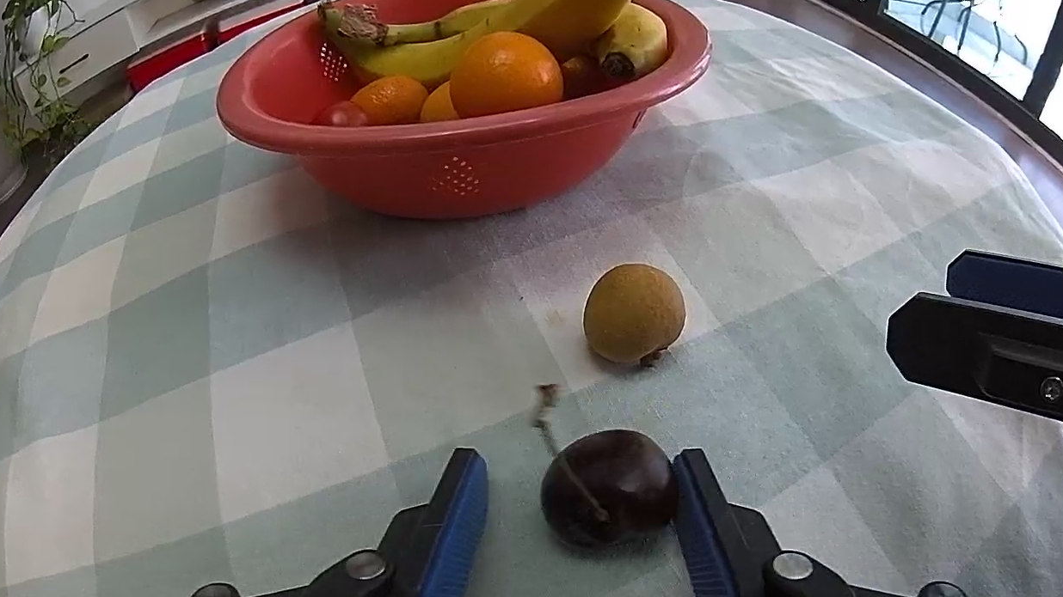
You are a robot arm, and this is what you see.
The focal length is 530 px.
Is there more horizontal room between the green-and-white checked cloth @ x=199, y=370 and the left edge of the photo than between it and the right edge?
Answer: no
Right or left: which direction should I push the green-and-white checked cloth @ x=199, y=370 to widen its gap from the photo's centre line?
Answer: left
